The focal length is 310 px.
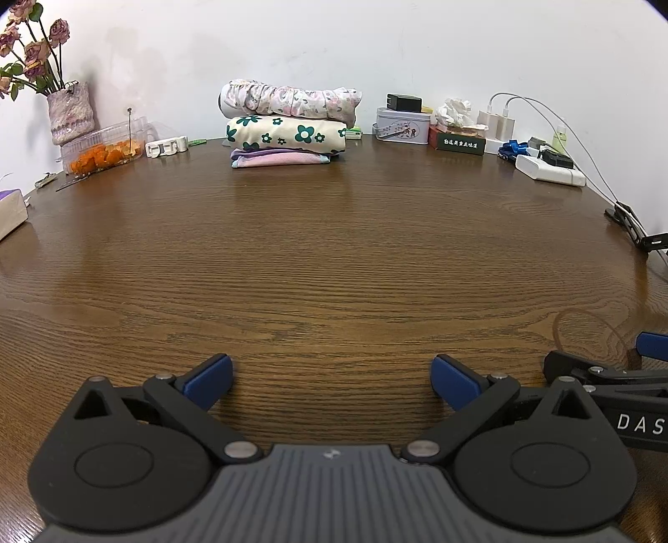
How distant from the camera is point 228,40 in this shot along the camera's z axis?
51.7 cm

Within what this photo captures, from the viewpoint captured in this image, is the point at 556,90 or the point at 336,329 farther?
the point at 556,90

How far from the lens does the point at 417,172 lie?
41.8 centimetres

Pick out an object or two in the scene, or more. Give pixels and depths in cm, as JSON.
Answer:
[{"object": "glossy wood-grain table", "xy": [334, 250], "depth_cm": 24.2}]

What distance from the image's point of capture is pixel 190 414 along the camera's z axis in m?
0.07

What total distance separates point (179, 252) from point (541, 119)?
2.499 feet

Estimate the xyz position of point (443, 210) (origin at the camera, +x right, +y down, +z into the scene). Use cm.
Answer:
(11.5, -7.4, 31.6)

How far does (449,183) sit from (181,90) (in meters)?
0.63

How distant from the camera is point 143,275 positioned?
0.21 m

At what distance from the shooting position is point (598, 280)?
0.22 metres

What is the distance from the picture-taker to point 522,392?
8.0 centimetres

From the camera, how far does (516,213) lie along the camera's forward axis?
12.80 inches

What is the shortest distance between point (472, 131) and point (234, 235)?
53.1 cm

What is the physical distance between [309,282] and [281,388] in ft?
0.28

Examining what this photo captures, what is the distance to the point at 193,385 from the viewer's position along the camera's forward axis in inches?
3.79

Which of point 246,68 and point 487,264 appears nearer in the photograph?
point 487,264

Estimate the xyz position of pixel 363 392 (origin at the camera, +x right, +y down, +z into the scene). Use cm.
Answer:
(1.3, 5.4, 14.2)

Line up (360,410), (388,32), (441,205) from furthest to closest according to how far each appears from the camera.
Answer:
(388,32)
(441,205)
(360,410)
